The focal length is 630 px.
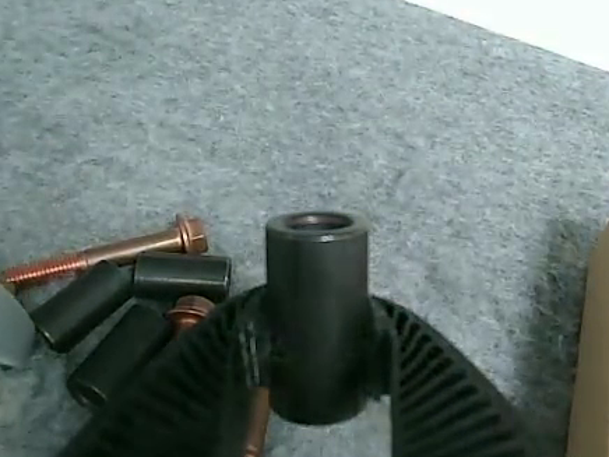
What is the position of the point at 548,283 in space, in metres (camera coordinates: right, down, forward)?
(0.105, 0.024, 0.267)

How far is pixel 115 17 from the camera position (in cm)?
37.7

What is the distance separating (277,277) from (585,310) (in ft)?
0.577

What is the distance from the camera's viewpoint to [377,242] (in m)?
0.272

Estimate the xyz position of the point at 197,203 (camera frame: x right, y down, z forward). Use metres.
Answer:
(-0.046, -0.011, 0.277)

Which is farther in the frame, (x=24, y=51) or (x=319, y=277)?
(x=24, y=51)

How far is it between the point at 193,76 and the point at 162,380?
0.891 feet

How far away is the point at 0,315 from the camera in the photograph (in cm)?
17.8

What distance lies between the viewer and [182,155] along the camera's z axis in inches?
11.71

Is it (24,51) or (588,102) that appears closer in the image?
(24,51)

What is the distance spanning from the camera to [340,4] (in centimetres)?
42.3

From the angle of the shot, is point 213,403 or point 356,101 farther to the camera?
point 356,101

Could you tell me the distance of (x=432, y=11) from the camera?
1.420 ft

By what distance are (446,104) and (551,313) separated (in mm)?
147

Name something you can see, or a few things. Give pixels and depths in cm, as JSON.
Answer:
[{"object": "black sleeve", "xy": [314, 299], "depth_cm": 11.5}]

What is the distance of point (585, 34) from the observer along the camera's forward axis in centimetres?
39.8

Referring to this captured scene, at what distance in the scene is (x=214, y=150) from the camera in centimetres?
30.2
